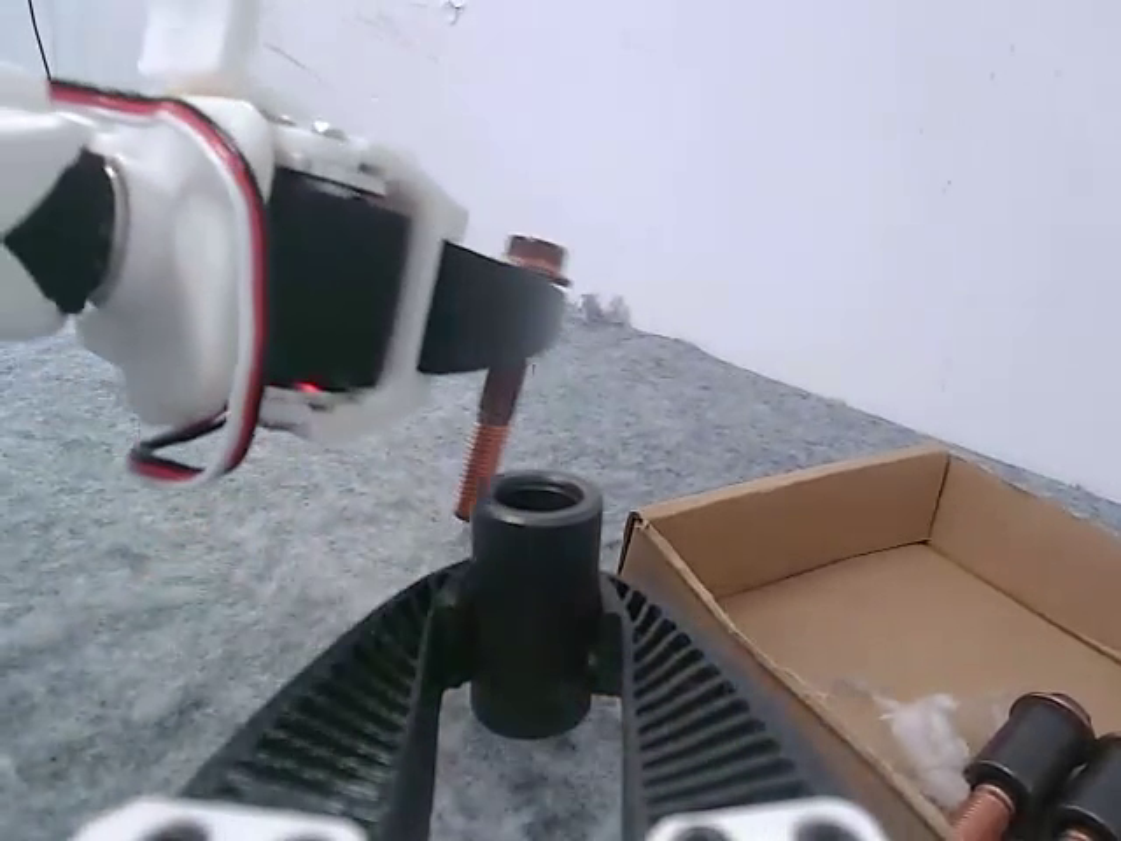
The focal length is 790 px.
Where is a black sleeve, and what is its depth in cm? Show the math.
Location: (535, 528)
Endpoints: (532, 470), (532, 738)
Apparent size = 738 - 470 = 268 px
True size ≈ 4.0 cm
Depth = focal length * true size / apparent size = 790 * 4.0 / 268 = 11.8 cm
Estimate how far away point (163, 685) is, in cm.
20.4
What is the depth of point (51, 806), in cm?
16.6
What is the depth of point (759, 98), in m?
0.489
